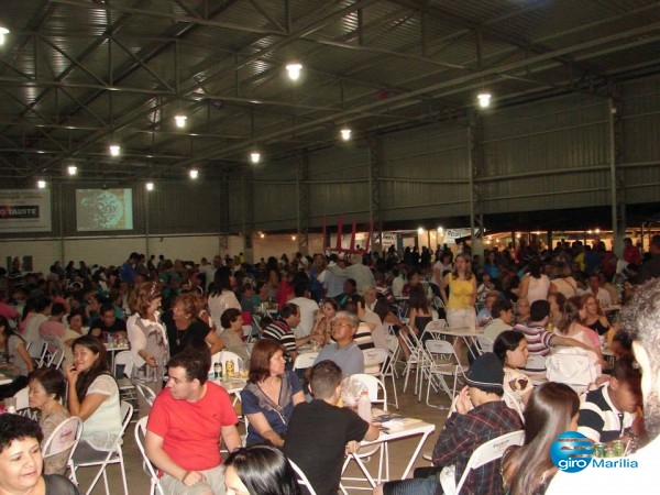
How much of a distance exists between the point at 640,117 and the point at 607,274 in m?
3.80

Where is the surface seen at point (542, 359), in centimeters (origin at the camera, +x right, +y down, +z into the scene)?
(193, 101, 600)

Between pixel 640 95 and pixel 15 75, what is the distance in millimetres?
12966

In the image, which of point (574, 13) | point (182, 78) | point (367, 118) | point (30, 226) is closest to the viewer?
point (574, 13)

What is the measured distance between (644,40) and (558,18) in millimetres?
1488

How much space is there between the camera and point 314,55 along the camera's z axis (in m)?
12.9

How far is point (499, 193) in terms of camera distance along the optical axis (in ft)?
54.4

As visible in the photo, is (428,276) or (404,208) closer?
(428,276)

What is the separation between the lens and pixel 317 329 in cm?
753

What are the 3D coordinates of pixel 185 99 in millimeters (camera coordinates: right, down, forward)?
(-3191, -3263, 14625)

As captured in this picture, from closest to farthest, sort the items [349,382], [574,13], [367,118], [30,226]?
[349,382]
[574,13]
[367,118]
[30,226]

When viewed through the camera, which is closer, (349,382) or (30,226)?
(349,382)

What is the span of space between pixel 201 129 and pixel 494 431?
1743 cm

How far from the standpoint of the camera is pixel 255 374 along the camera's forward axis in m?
4.11

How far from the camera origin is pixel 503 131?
1655 cm

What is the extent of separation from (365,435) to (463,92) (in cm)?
1317

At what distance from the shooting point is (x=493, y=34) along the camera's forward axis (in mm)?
11734

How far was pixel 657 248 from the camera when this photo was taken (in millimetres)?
7246

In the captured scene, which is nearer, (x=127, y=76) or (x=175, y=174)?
(x=127, y=76)

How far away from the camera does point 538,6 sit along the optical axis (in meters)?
10.4

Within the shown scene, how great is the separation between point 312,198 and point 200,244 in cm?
672

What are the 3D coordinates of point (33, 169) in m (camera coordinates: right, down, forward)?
(-9.95, -2.60, 22.27)

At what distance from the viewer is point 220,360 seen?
5.95 meters
